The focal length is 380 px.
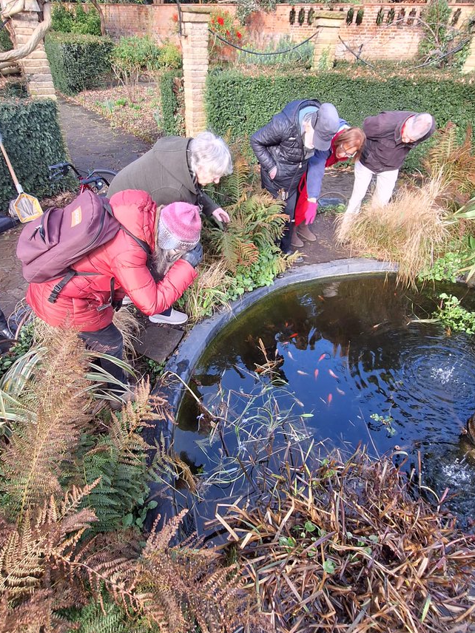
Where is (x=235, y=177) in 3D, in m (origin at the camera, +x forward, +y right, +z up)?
(3.76, -0.02, 1.40)

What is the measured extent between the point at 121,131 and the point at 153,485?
8446 mm

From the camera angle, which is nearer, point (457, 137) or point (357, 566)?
point (357, 566)

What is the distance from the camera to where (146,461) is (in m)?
2.18

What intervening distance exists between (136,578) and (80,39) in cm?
1495

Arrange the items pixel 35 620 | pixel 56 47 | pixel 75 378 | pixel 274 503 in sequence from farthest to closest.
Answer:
1. pixel 56 47
2. pixel 274 503
3. pixel 75 378
4. pixel 35 620

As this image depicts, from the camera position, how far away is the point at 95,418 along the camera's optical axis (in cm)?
211

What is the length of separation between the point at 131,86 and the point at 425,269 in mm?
10975

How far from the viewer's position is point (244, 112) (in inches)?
262

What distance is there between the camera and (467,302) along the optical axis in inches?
156

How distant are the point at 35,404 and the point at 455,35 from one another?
14.1m

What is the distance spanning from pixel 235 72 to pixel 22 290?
528cm

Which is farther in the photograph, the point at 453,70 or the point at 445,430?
the point at 453,70

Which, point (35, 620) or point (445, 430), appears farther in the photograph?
point (445, 430)

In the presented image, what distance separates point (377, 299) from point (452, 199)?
1.58 m

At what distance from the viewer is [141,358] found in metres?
2.93

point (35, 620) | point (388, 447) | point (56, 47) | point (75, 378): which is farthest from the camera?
point (56, 47)

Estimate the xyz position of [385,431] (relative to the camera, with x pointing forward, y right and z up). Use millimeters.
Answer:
(2626, 978, -756)

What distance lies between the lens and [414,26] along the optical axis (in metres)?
11.3

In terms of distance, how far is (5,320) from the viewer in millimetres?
3081

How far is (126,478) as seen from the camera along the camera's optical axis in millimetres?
1761

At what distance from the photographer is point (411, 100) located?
689 centimetres

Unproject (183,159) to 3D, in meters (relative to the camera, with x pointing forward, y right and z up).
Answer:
(2.66, -0.39, 1.13)
